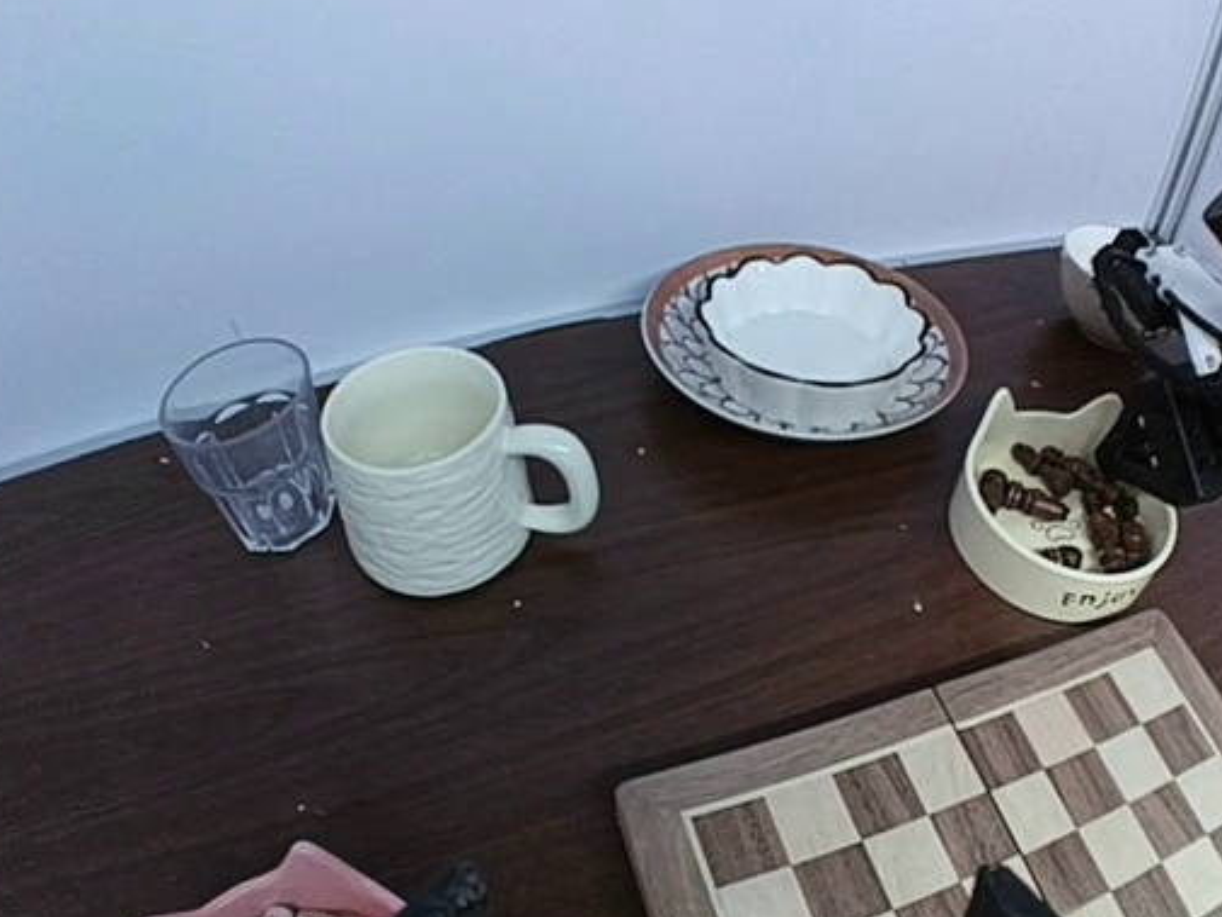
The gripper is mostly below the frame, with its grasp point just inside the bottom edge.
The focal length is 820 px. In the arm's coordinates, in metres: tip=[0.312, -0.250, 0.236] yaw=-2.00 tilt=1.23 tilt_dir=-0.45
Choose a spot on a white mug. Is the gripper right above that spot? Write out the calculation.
White mug: pixel (444, 523)
Spot straight below the gripper: below the picture
Offset right in the picture ≈ -0.120 m
Offset up in the picture ≈ 0.214 m
Picture right, in the arm's axes = (cos(yaw), sin(yaw)) = (cos(-2.00), sin(-2.00)) = (-0.416, -0.909)
Picture up, in the arm's axes = (-sin(yaw), cos(yaw)) = (0.909, -0.416)
Move = offset right × picture right + offset up × picture up = -0.120 × (-0.416, -0.909) + 0.214 × (0.909, -0.416) = (0.244, 0.020) m
New position = tip + move = (0.312, -0.250) + (0.244, 0.020) = (0.556, -0.230) m
Distance to move = √(0.244² + 0.020²) = 0.245 m
Lined up (within 0.02 m)? 0.245 ≥ 0.02, so no
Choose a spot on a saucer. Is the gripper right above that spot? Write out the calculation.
Saucer: pixel (681, 349)
Spot straight below the gripper: below the picture
Offset right in the picture ≈ -0.019 m
Offset up in the picture ≈ 0.386 m
Picture right, in the arm's axes = (cos(yaw), sin(yaw)) = (cos(-2.00), sin(-2.00)) = (-0.416, -0.909)
Picture up, in the arm's axes = (-sin(yaw), cos(yaw)) = (0.909, -0.416)
Move = offset right × picture right + offset up × picture up = -0.019 × (-0.416, -0.909) + 0.386 × (0.909, -0.416) = (0.359, -0.143) m
New position = tip + move = (0.312, -0.250) + (0.359, -0.143) = (0.671, -0.393) m
Distance to move = √(0.359² + (-0.143)²) = 0.386 m
Lined up (within 0.02 m)? 0.386 ≥ 0.02, so no
